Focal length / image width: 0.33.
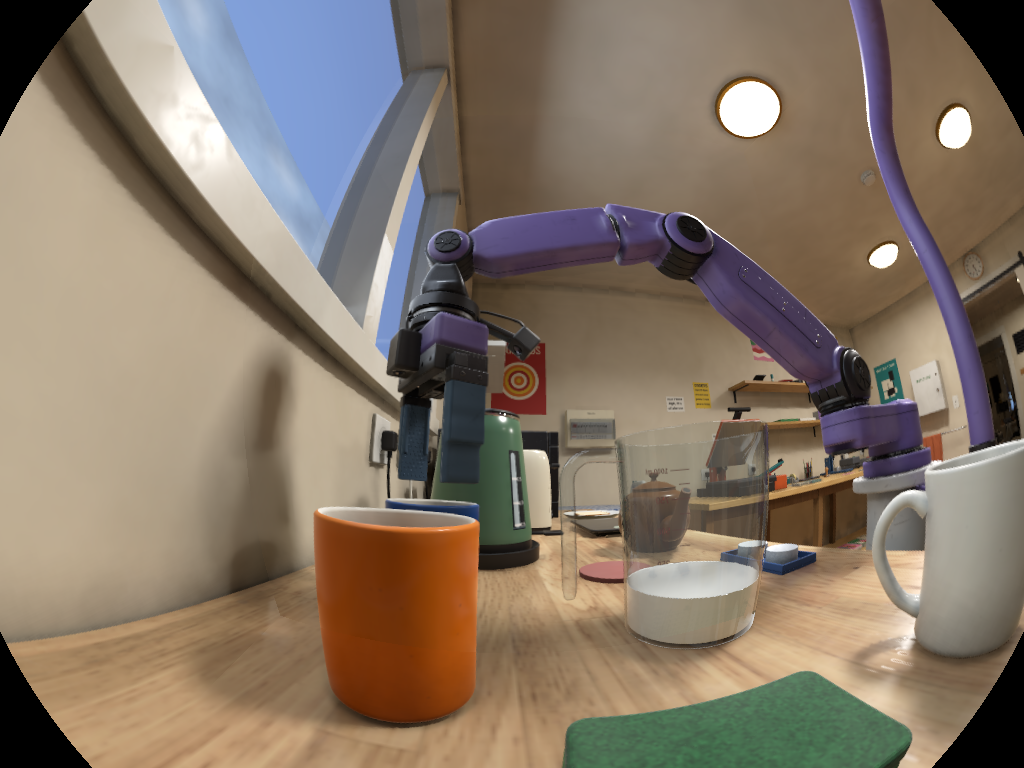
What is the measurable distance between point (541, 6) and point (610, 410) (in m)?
2.17

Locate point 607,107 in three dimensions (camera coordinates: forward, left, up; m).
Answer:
(1.073, -0.401, 1.162)

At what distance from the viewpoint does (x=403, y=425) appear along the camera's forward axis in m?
0.32

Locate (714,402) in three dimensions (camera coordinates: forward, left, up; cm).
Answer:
(228.7, -153.5, -14.0)

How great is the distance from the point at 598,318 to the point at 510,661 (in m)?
2.44

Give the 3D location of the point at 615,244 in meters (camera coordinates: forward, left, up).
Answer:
(0.334, -0.110, 0.149)

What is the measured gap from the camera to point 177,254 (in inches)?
5.35

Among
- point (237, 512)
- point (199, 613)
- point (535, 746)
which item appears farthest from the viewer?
point (237, 512)

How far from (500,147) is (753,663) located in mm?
1751

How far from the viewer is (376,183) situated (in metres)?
0.55

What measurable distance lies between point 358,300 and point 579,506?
1.83m

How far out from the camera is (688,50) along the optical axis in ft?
2.38

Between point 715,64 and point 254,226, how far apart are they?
160.8cm

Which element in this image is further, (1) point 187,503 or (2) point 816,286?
(2) point 816,286

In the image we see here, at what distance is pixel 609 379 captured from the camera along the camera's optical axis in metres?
2.30

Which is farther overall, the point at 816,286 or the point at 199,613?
the point at 816,286

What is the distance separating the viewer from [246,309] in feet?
0.73

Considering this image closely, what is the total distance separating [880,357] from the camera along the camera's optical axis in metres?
2.17

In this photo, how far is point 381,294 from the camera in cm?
53.1

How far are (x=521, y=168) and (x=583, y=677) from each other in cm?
178.9

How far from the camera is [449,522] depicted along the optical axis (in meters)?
0.18

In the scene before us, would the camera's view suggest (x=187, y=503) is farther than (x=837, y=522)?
No

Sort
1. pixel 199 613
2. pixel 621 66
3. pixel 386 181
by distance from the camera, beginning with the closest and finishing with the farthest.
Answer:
pixel 199 613 → pixel 386 181 → pixel 621 66
